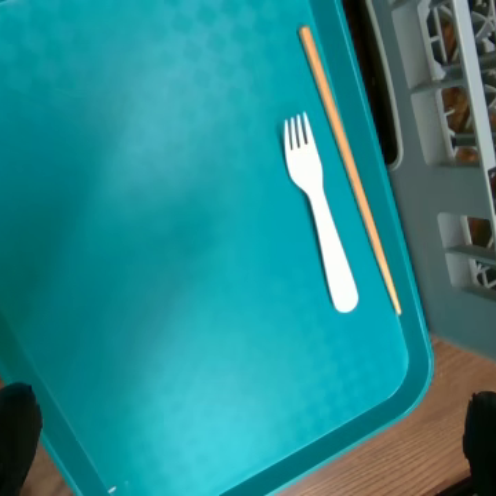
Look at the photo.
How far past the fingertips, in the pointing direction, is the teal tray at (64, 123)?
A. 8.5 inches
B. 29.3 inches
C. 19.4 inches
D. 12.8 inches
A.
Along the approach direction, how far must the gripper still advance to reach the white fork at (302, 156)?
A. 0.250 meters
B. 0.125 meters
A.
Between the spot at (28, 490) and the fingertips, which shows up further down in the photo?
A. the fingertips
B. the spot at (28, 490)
B.
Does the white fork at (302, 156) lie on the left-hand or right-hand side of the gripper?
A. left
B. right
B.
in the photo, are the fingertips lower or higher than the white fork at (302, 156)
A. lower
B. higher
A.
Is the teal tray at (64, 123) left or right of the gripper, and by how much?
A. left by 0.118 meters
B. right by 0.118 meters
A.
